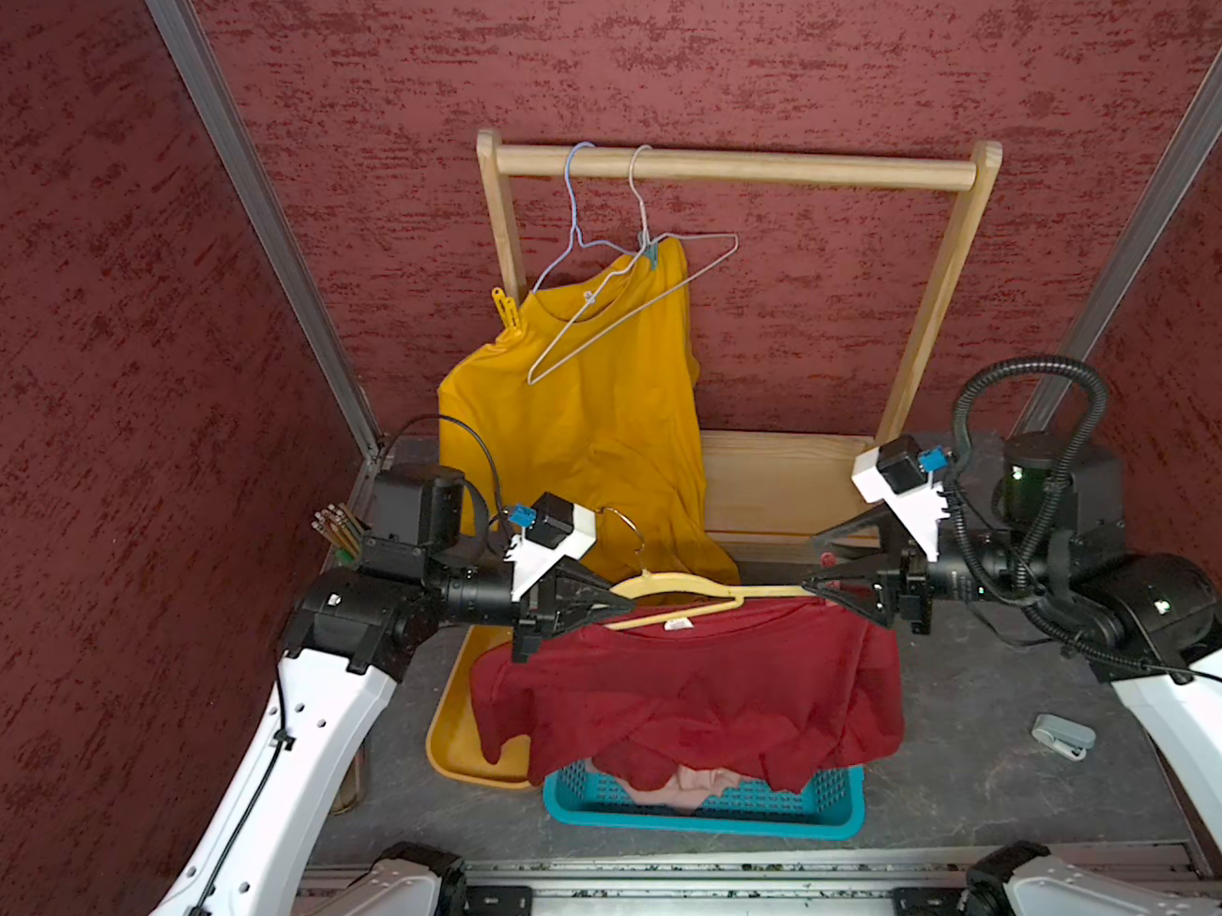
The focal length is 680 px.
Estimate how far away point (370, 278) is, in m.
1.018
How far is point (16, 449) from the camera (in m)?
0.587
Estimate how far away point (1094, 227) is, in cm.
95.3
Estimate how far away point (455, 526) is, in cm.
54.3
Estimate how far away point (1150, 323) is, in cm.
95.2
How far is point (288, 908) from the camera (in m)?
0.413
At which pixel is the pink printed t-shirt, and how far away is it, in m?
(689, 788), 0.808 m
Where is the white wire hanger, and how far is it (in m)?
(675, 286), 0.914 m
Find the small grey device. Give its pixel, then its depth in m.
(1052, 733), 0.878 m
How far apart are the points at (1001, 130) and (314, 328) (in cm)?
100.1
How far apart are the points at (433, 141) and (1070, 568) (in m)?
0.859
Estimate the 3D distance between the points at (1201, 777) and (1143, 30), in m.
0.818
